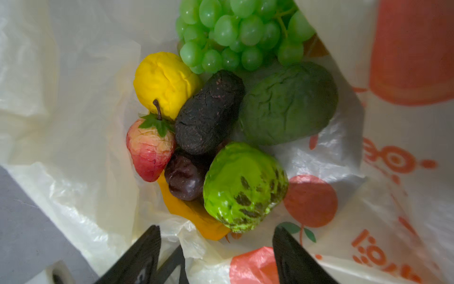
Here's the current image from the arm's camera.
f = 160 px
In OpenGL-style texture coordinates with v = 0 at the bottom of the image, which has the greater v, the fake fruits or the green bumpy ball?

The fake fruits.

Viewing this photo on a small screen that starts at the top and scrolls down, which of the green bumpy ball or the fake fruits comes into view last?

The green bumpy ball.

